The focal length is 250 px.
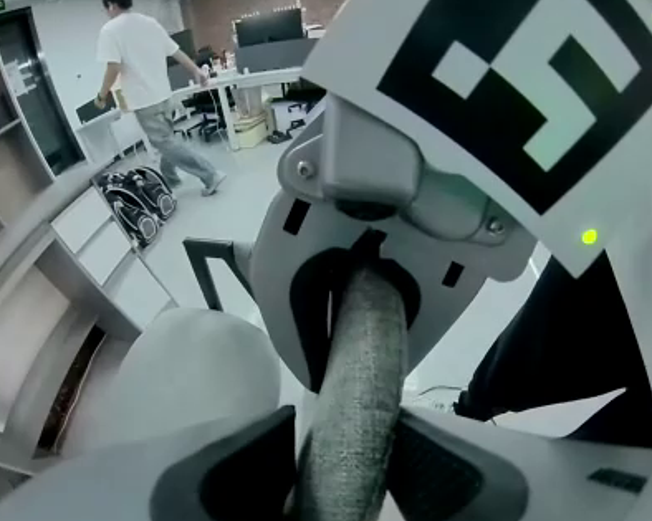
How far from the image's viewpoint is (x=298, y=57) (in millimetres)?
1793

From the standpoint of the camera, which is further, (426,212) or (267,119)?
(267,119)

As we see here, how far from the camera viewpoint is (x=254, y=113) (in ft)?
7.73

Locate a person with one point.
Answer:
[151,75]

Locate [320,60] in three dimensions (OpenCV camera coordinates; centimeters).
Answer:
(-0.2, -6.9, 7.4)

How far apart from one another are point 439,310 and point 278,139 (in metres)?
2.71

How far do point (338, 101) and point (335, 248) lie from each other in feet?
0.20

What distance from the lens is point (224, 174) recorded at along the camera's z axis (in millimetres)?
1984

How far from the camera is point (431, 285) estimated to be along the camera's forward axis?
0.11 meters

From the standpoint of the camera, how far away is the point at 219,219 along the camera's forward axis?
1.55 m

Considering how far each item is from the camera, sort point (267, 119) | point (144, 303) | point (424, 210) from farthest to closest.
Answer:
point (267, 119)
point (144, 303)
point (424, 210)

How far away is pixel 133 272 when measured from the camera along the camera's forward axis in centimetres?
79.5

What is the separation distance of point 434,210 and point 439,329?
0.06m

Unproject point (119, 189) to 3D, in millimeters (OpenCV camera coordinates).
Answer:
(-1243, -454, 1251)

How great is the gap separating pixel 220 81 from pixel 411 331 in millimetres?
2635

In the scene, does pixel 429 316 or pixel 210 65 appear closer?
pixel 429 316

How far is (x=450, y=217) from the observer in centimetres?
10.2

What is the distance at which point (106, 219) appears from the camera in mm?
667
